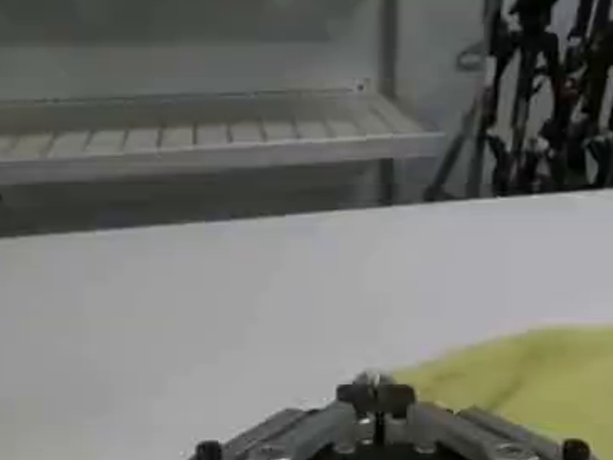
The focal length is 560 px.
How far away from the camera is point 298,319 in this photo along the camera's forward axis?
13.53 inches

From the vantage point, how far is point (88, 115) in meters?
1.073

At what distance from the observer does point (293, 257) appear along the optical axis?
0.420m

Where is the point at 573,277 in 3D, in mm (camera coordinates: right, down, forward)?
(192, 34, 384)

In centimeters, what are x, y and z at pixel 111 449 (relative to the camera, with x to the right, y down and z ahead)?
(-8.8, 10.0, 25.2)

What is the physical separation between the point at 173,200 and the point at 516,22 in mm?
812

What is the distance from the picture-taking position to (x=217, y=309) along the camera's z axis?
1.168 feet

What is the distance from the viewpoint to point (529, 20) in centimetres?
107.3

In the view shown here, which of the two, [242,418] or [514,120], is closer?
[242,418]

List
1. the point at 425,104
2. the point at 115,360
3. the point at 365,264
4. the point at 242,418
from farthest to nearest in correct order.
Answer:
the point at 425,104, the point at 365,264, the point at 115,360, the point at 242,418

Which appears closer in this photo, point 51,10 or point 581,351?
point 581,351

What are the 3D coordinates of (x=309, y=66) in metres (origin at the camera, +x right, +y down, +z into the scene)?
(0.010, -0.360, 1.244)

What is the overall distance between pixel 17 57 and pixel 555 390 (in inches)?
46.27

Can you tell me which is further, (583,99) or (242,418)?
(583,99)

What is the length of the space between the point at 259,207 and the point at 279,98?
0.257 metres

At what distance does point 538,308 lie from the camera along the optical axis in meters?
0.349

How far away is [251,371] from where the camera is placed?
299 mm

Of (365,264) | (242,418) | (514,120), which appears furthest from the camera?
(514,120)

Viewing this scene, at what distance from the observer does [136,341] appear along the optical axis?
12.88 inches

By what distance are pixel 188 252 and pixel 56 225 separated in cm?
92.0

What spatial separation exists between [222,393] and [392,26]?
1.085 metres

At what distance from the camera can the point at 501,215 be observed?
0.489m

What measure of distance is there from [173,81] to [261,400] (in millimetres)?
1038
